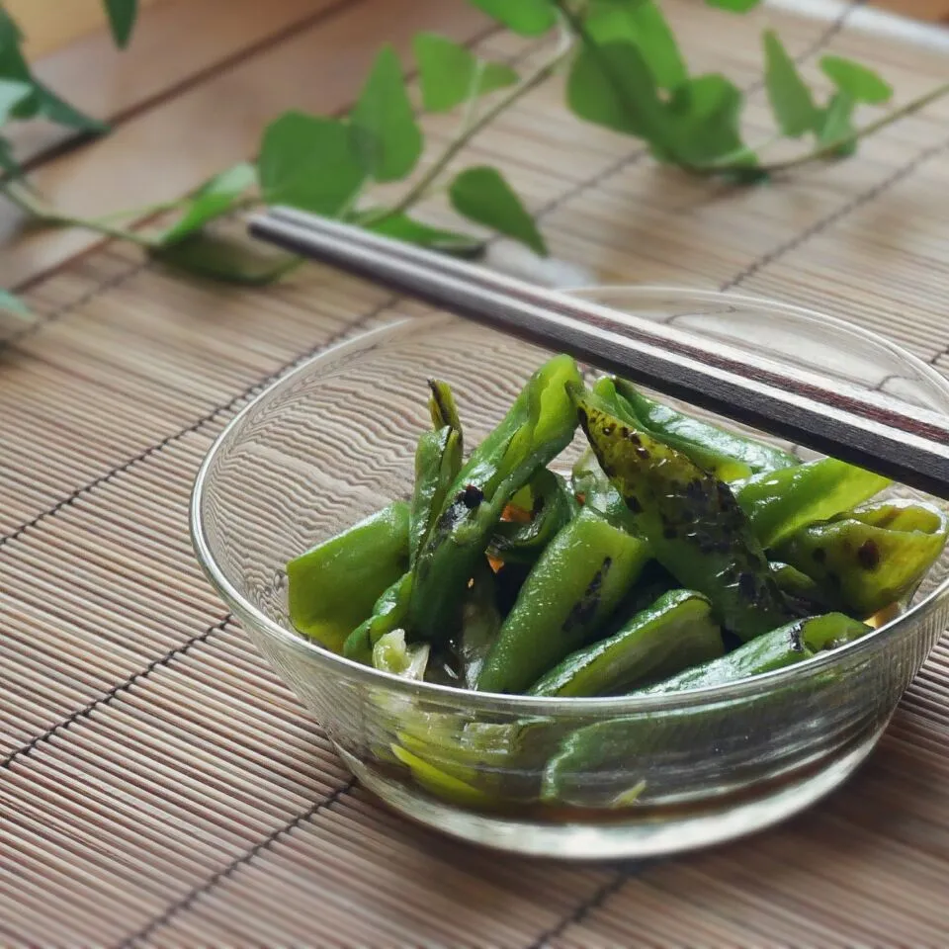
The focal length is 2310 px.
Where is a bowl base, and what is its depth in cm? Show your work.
Position in the image: (622, 827)
Endpoints: (369, 788), (859, 764)
Size in pixels = √((859 − 369)² + (788 − 764)²) = 491 px
Real size ≈ 9.4 cm
Distance = focal length × real size / size in pixels = 2310 × 9.4 / 491 = 44.2 cm
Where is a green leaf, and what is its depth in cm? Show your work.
Position in the image: (226, 259)
Endpoints: (153, 251), (300, 263)
Size in pixels = √((300 − 153)² + (263 − 251)²) = 147 px
Real size ≈ 4.4 cm
Distance = focal length × real size / size in pixels = 2310 × 4.4 / 147 = 69.1 cm
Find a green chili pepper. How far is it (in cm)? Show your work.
Position in the image: (680, 729)
Endpoints: (541, 794), (852, 619)
Size in pixels = √((852 − 541)² + (794 − 619)²) = 357 px
Real size ≈ 6.6 cm
Distance = focal length × real size / size in pixels = 2310 × 6.6 / 357 = 42.7 cm
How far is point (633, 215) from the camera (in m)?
0.70
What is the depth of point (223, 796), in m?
0.47
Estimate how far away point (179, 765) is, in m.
0.48
